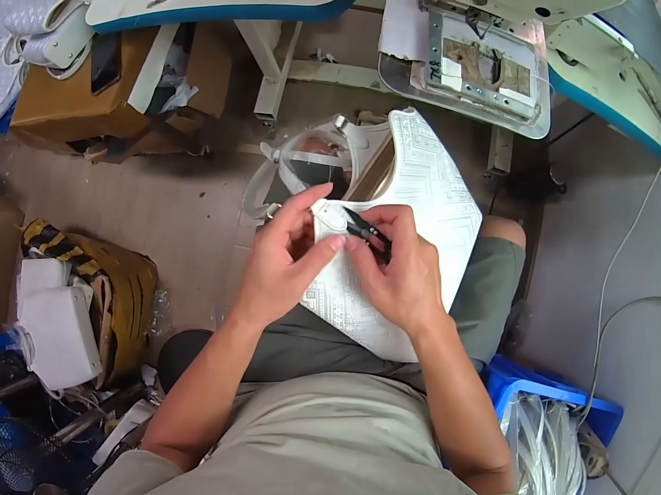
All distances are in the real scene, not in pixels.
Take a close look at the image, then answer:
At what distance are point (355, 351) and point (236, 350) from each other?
0.616 ft

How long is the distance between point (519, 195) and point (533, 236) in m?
0.150

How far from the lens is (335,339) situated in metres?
0.453

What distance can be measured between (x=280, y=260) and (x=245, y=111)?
895 mm

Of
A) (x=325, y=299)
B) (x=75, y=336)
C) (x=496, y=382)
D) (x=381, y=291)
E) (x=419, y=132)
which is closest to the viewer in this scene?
(x=381, y=291)

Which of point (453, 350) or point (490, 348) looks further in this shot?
point (490, 348)

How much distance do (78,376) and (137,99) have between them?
0.802 meters

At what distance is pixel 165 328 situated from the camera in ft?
3.424

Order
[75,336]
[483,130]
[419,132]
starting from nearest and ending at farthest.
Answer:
[419,132] → [75,336] → [483,130]

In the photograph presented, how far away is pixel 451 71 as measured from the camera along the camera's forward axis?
9.25 inches

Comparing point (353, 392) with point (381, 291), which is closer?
point (381, 291)

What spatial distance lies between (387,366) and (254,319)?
0.219 m

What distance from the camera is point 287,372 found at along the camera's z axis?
0.431 m

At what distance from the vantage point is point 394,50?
0.243 m

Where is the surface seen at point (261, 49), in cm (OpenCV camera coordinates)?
(-17.3, -53.9, 76.2)

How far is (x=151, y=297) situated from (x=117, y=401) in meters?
0.428

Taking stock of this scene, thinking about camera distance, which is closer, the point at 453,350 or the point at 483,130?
the point at 453,350

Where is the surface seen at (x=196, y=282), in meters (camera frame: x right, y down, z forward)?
(-0.478, 0.121, 1.113)

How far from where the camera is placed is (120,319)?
860 mm

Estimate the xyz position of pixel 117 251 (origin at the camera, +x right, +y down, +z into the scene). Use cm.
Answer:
(-71.9, 0.1, 95.4)

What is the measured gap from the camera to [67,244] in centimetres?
81.1

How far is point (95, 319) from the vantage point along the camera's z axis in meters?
0.840

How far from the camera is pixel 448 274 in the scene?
46.9cm
